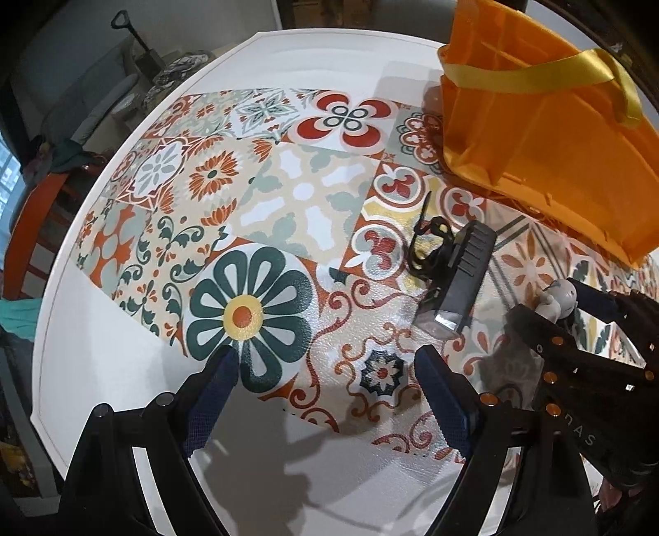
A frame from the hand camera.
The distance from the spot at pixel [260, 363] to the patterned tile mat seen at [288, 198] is 117 mm.
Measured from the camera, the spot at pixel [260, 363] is 145 mm away.
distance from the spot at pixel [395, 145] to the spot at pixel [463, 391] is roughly 193 mm
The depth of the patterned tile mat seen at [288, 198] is 179 mm.
